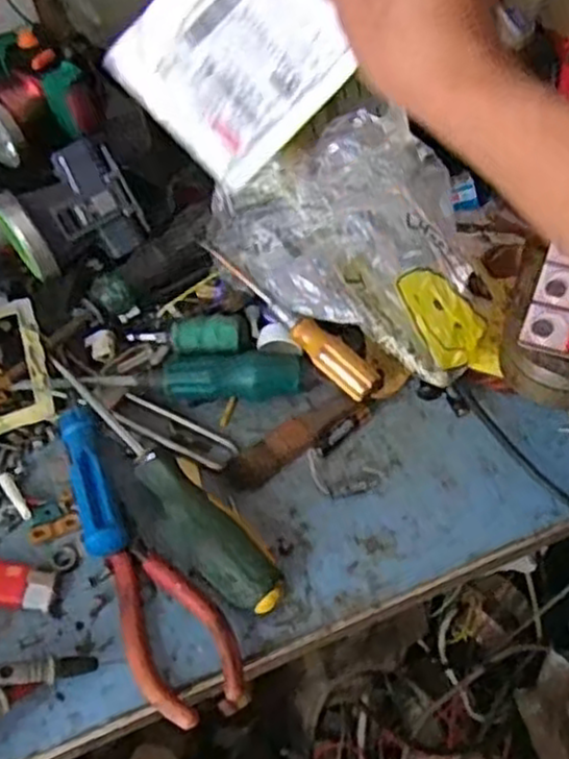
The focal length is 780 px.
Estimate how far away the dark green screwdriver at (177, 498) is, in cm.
43.4
